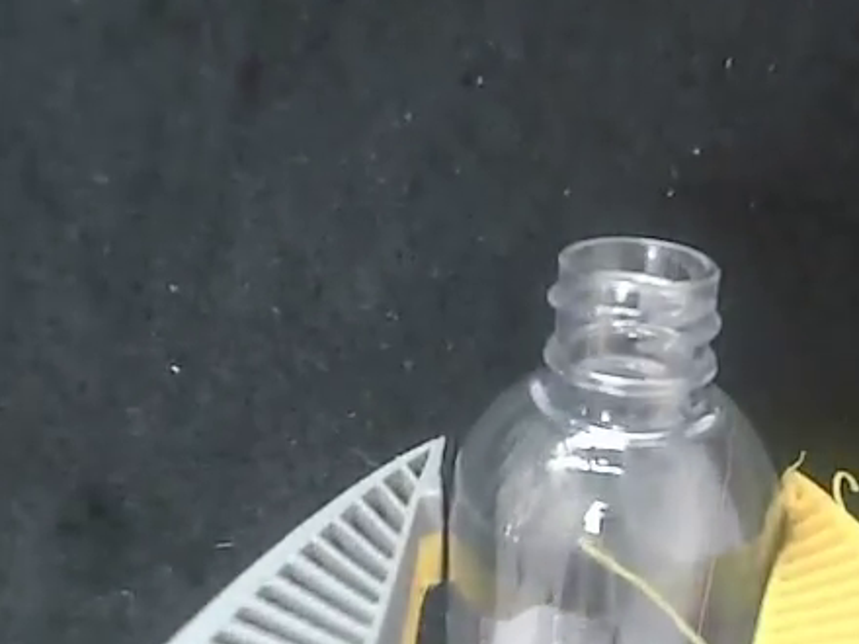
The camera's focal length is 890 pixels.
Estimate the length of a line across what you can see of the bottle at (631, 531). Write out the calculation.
Actual size: about 4.1 cm
Edges: (448, 530), (779, 532)
Apparent size = sqrt((779 - 448)^2 + (532 - 530)^2) = 331 px
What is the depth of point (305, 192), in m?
0.127
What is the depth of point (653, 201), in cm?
12.8
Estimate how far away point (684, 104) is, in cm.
12.4
